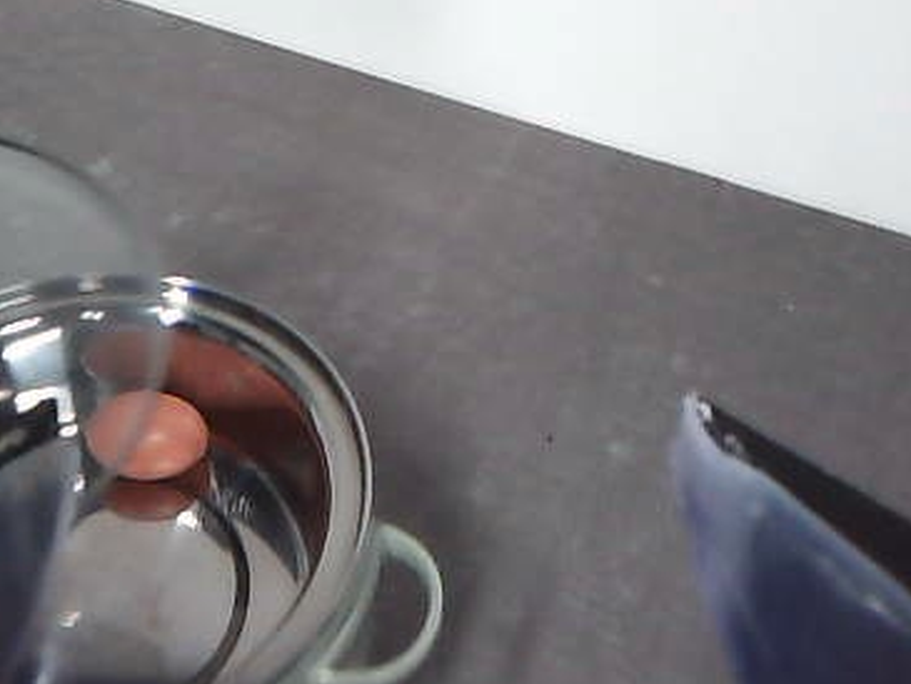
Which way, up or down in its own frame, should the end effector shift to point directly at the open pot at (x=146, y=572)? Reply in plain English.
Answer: It's down.
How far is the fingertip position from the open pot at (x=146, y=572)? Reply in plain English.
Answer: 17.3 in.
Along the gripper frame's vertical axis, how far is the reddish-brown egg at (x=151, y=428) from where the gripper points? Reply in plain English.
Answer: Should be 9.1 in down.
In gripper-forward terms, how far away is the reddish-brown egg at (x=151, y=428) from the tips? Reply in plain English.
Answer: Roughly 14.3 in.
